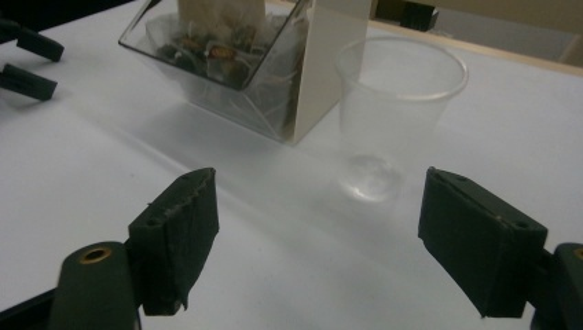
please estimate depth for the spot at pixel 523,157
~0.243 metres
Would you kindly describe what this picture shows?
A robot gripper's two fingers are open in front of a clear plastic cup, with a clear-fronted container of small packets standing behind it.
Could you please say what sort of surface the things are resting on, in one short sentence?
They are resting on a plain, pale, flat surface.
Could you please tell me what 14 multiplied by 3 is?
It is 42.
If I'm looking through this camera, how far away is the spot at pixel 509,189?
~0.220 metres
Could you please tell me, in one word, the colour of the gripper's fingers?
Black
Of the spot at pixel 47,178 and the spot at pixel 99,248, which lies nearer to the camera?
the spot at pixel 99,248
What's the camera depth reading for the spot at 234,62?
~0.223 metres
